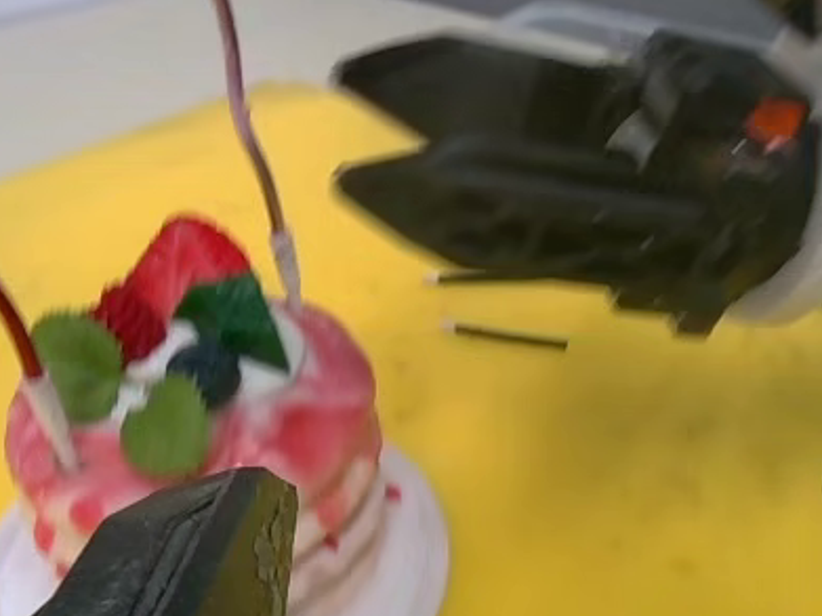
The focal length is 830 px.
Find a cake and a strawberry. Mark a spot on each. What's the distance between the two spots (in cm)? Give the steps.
Cake: at (217, 377), depth ≈ 17.5 cm
Strawberry: at (194, 251), depth ≈ 20.0 cm
Gap in the image plane ≈ 3.5 cm
Depth gap = 20.0 − 17.5 = 2.5 cm
Total distance = √(gap in the image plane² + depth gap²) = √(3.5² + 2.5²) = 4.3 cm
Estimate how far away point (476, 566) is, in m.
0.246
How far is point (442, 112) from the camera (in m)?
0.191
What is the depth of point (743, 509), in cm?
26.9
